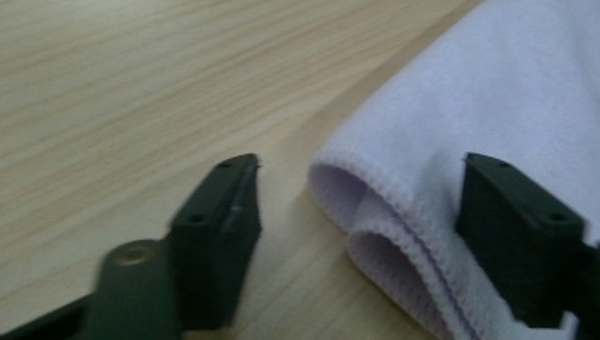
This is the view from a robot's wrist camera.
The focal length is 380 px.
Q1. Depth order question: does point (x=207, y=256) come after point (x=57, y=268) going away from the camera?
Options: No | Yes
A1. No

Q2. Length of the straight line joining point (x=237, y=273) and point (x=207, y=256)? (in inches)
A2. 0.6 in.

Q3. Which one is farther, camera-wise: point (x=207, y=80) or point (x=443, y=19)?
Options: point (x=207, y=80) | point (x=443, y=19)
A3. point (x=443, y=19)

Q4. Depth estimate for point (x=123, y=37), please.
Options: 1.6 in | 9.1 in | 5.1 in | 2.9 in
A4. 5.1 in

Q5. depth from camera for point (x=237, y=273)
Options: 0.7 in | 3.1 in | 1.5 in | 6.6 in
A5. 3.1 in

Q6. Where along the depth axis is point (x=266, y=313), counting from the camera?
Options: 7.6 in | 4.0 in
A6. 4.0 in

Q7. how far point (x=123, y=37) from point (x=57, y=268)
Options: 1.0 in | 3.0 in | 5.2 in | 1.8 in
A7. 3.0 in

